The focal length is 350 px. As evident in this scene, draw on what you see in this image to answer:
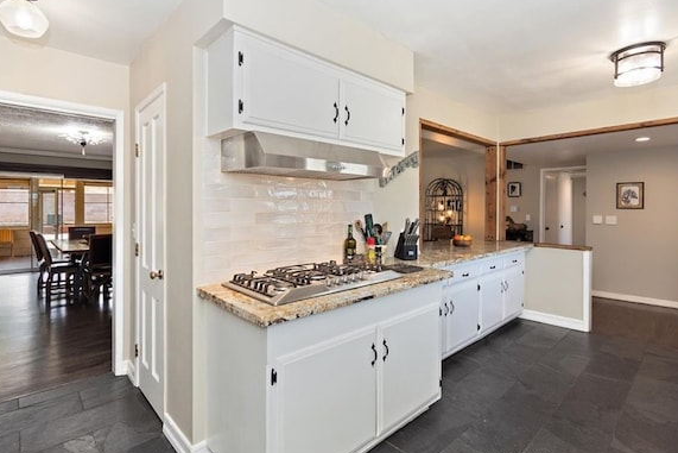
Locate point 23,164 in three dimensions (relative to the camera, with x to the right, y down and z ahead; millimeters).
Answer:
(-5895, -1155, 6492)

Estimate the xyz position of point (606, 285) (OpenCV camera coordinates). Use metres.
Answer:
(4.17, 0.92, 5.63)

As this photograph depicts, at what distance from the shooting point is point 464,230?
698 cm

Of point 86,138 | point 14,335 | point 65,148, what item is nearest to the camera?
point 14,335

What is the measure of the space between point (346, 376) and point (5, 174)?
8.23 m

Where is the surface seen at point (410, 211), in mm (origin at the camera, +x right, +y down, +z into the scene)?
(637, -141, 3186)

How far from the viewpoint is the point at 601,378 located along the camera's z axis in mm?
2841

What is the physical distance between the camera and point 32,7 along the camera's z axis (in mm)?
1736

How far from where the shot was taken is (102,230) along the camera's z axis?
360 inches

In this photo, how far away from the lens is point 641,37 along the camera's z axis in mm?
2457

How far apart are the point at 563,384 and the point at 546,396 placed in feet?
0.93

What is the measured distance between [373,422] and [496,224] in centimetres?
348

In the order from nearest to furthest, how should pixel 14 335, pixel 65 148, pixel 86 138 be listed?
pixel 14 335 < pixel 86 138 < pixel 65 148

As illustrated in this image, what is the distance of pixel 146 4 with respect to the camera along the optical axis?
6.47 feet

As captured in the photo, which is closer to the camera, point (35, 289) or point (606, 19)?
point (606, 19)

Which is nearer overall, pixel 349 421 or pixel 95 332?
pixel 349 421

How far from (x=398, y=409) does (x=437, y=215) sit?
5693mm

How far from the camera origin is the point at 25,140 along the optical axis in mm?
5635

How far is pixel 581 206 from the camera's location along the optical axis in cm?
798

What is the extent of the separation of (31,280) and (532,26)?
8.68 m

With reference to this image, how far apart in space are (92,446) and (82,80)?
2449 millimetres

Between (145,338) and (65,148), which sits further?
(65,148)

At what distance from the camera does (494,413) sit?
2.35 meters
